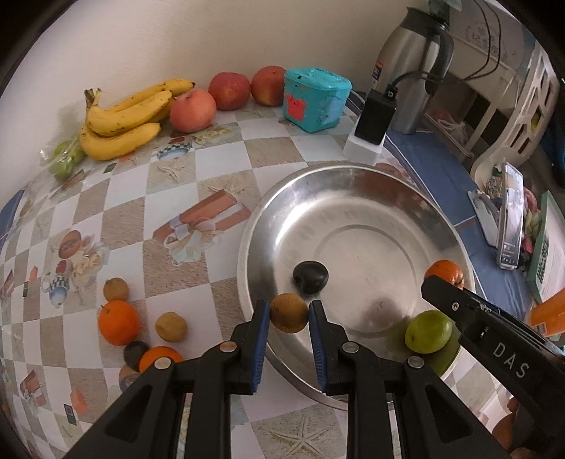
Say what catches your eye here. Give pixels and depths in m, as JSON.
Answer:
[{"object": "teal box", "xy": [314, 99], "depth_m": 0.236}, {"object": "steel bowl", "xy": [353, 198], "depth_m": 0.229}, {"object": "small brown fruit", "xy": [289, 313], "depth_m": 0.115}, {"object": "green fruit", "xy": [428, 331], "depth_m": 0.142}, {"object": "charger block", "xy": [369, 127], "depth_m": 0.228}, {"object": "dark fruit", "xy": [134, 353], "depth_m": 0.128}]

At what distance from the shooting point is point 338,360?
0.072 m

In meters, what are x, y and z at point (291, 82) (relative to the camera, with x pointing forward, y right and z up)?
(0.234, 0.007, 0.229)

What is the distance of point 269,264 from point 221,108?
293 millimetres

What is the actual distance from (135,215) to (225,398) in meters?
0.229

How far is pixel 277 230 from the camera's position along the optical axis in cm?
19.5

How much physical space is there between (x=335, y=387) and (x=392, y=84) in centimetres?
28.5

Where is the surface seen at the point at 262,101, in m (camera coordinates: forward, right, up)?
(0.312, -0.042, 0.255)

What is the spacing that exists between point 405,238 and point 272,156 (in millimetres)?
187

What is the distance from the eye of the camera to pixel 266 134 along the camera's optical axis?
27.7cm

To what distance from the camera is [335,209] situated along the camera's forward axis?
0.735 feet

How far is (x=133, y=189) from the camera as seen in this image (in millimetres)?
216

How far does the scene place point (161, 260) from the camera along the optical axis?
183 mm

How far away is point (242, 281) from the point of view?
15.0cm

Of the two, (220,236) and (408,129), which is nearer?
(220,236)

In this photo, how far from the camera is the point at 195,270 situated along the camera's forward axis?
0.183m

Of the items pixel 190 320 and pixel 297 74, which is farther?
pixel 297 74

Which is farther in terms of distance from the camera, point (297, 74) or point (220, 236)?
point (297, 74)
